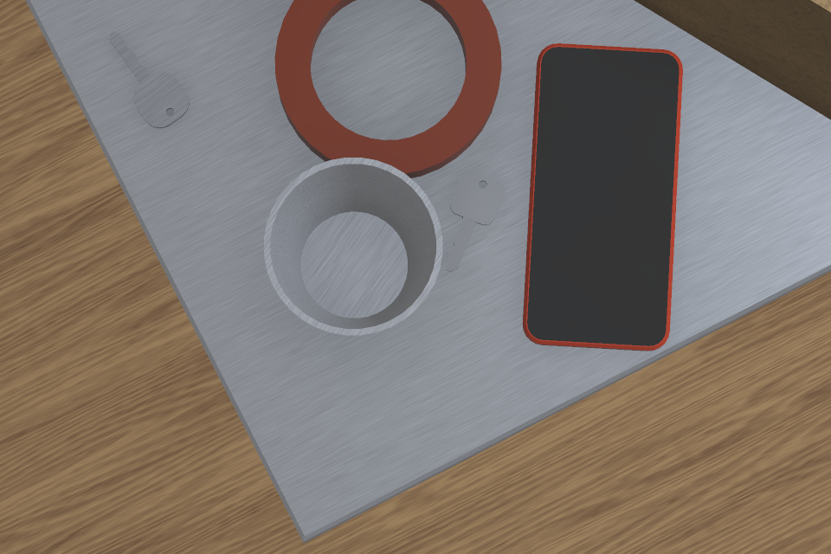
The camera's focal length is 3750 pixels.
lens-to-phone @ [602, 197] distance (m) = 1.83
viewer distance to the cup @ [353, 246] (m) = 1.83
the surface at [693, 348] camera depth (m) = 2.56
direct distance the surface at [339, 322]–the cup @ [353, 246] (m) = 0.06
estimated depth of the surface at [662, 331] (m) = 1.82
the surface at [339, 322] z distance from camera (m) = 1.78
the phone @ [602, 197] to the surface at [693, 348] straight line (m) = 0.75
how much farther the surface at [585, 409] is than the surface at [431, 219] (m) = 0.82
